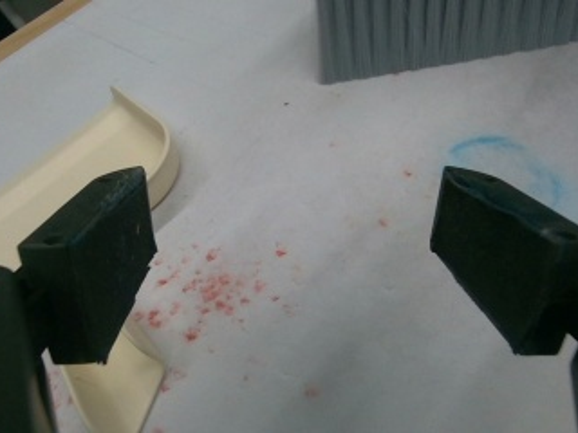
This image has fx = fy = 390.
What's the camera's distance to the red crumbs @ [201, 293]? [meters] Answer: It's about 0.166 meters away.
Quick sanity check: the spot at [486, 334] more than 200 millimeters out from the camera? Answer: No
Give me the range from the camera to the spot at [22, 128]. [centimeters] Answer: About 26.4 centimeters from the camera.
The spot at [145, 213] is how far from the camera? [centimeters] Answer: About 10.1 centimeters from the camera.
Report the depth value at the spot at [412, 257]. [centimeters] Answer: Close to 15.8 centimeters.
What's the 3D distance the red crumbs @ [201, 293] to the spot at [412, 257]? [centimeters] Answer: Roughly 8.8 centimeters in a straight line.
